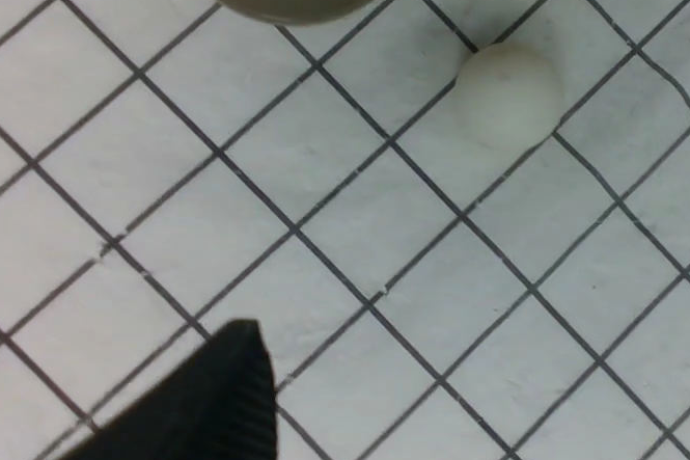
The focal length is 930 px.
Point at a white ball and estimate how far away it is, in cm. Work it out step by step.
Pixel: (506, 86)
Edges: (456, 80), (560, 115)
Apparent size = sqrt((560 - 456)^2 + (115 - 80)^2) = 110 px
Actual size ≈ 3.9 cm
Depth = focal length * actual size / apparent size = 930 * 3.9 / 110 = 33.0 cm
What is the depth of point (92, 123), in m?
0.329
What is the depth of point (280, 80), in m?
0.340
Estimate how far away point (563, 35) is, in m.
0.359
